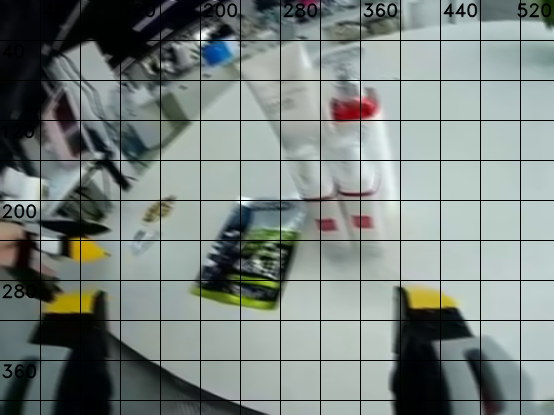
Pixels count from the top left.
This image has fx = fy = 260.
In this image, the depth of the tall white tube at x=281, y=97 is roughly 7.7 inches.
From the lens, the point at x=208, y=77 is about 97.9 inches away.
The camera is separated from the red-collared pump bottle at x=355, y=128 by 6.6 inches.
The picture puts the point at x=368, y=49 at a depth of 28.4 inches.
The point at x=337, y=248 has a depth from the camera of 9.1 inches.
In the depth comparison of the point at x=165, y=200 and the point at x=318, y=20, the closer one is the point at x=165, y=200.
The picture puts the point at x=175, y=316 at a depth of 10.3 inches.
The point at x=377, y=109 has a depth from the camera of 6.9 inches.
